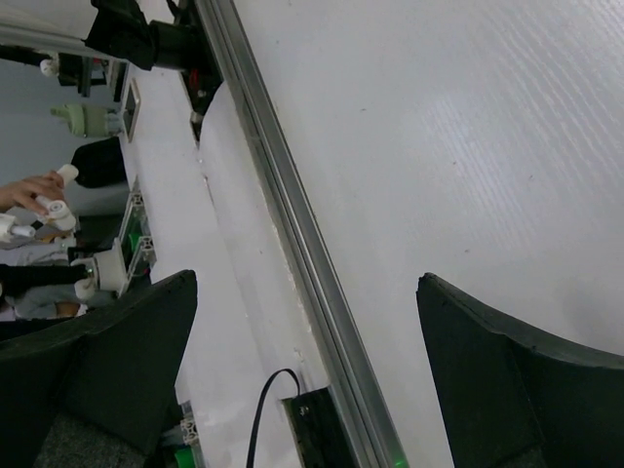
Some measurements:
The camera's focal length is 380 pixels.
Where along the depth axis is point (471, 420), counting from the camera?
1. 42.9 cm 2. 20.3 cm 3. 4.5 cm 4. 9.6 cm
4. 9.6 cm

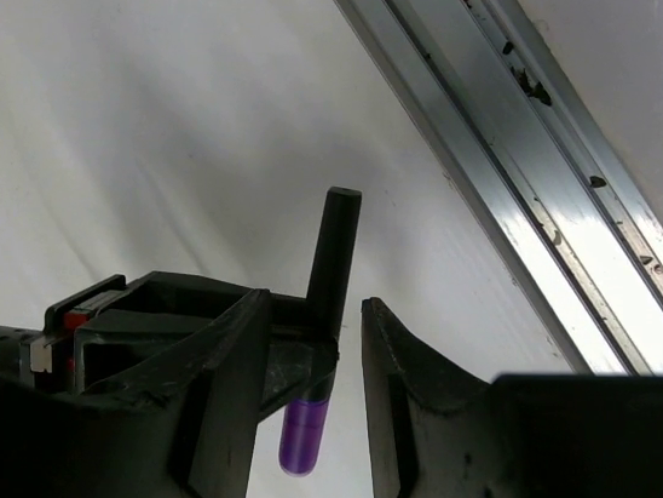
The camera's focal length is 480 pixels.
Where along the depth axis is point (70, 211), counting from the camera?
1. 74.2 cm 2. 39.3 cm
2. 39.3 cm

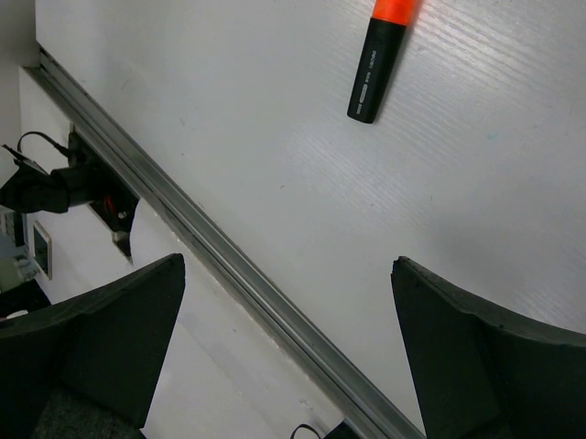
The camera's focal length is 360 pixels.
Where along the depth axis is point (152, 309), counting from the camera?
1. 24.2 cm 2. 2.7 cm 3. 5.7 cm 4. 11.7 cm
4. 11.7 cm

